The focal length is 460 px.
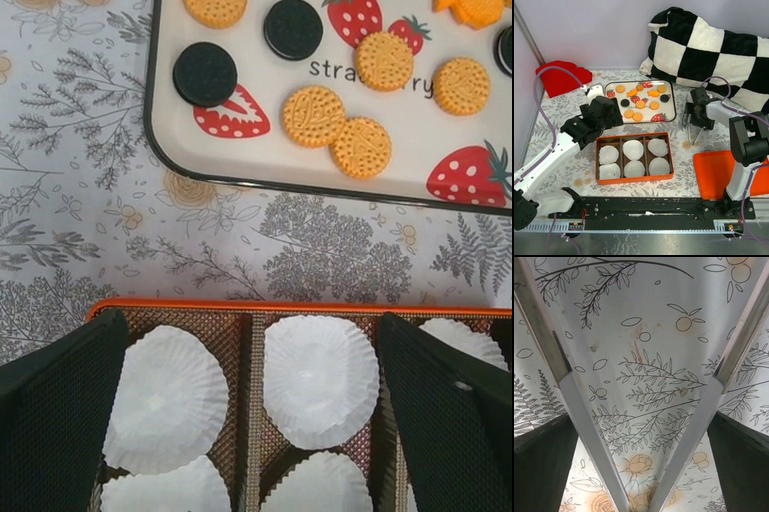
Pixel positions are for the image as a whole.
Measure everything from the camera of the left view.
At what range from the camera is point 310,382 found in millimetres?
345

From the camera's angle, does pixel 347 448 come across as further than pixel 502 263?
No

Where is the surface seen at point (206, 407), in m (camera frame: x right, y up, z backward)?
(-0.035, -0.107, -0.325)

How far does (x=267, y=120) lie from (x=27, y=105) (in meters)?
0.175

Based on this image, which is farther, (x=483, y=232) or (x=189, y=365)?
(x=483, y=232)

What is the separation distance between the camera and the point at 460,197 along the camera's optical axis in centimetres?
37.2

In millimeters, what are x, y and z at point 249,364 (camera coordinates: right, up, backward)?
(-4, -71, -302)

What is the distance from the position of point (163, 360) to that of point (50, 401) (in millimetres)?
237

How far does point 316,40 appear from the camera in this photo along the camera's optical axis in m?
0.353

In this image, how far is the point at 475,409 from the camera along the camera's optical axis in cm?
8.3

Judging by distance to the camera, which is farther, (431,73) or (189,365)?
(431,73)

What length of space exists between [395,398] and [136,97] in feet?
0.967

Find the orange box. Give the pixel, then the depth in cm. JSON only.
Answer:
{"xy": [319, 312], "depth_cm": 32.6}

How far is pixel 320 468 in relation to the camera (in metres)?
0.329

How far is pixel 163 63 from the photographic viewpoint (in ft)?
1.116

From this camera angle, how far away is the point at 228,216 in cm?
34.8

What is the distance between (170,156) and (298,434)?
0.223m

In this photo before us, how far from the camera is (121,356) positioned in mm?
142
